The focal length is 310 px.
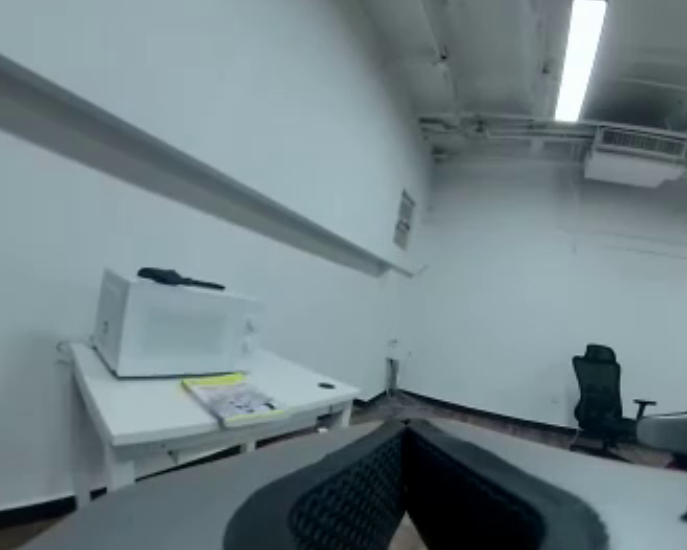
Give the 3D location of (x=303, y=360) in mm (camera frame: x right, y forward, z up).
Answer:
(-287, 2212, -602)

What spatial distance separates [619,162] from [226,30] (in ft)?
10.854

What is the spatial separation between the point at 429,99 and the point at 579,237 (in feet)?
7.209

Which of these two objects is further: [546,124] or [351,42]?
[546,124]

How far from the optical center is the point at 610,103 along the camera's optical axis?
210.9 centimetres

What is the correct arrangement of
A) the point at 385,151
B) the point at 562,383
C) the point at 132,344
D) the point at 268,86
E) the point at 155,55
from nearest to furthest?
the point at 132,344, the point at 155,55, the point at 268,86, the point at 385,151, the point at 562,383

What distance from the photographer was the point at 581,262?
2787mm

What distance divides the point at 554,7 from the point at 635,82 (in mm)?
1114

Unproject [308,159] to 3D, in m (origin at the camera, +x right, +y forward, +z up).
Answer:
(-0.209, 1.715, 0.637)

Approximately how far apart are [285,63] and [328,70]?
0.387 m

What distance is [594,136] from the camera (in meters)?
2.355

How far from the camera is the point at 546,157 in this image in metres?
3.049

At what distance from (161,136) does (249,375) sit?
88.2 centimetres

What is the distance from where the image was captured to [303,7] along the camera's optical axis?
4.603ft

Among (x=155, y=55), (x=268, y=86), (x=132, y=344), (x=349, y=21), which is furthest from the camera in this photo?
(x=349, y=21)

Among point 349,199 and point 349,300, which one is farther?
point 349,300

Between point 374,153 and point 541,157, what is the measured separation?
2231 mm

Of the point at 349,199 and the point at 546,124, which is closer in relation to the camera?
the point at 349,199

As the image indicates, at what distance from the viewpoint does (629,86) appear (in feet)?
6.008

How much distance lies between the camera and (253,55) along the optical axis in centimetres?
125.9

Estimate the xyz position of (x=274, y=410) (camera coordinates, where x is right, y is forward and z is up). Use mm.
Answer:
(-181, 774, -341)

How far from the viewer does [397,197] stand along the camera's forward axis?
2.832 m

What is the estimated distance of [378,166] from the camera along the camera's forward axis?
2438 mm
